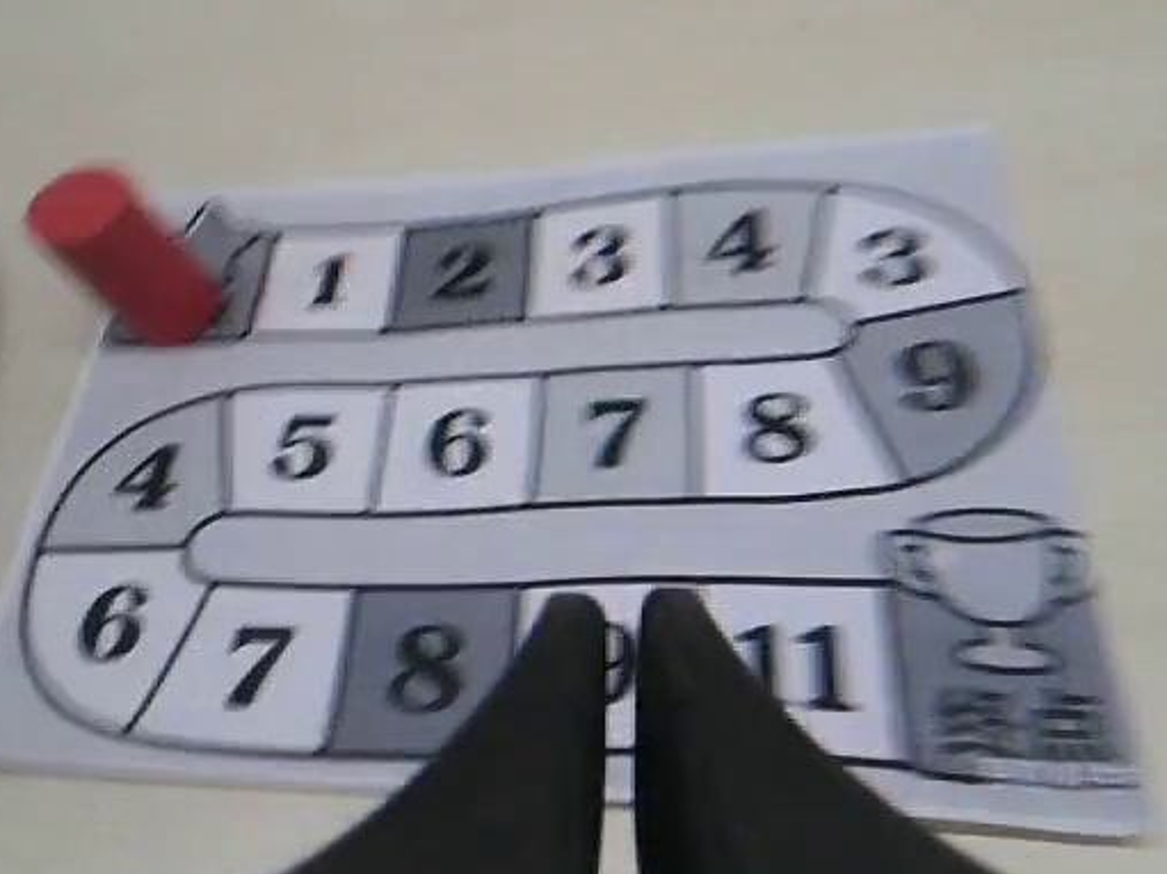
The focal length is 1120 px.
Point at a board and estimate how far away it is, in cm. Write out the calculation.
Pixel: (741, 375)
Edges: (66, 424), (1071, 484)
Span in the image = √((1071 - 66)² + (484 - 424)²) = 1007 px
Physical span ≈ 29.8 cm
Depth = focal length × physical span / span in the image = 1120 × 29.8 / 1007 = 33.1 cm
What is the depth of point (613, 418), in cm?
32.4
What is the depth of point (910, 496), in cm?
29.3
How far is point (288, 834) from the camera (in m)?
0.27
